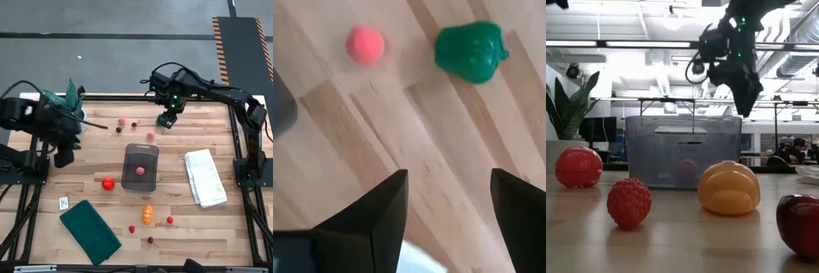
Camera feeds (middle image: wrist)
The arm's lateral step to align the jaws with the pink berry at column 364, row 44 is 6.3 centimeters left.
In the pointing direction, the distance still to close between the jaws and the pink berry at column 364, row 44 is 11.6 centimeters.
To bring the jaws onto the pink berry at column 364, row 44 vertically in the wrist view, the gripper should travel 5.6 centimeters up.
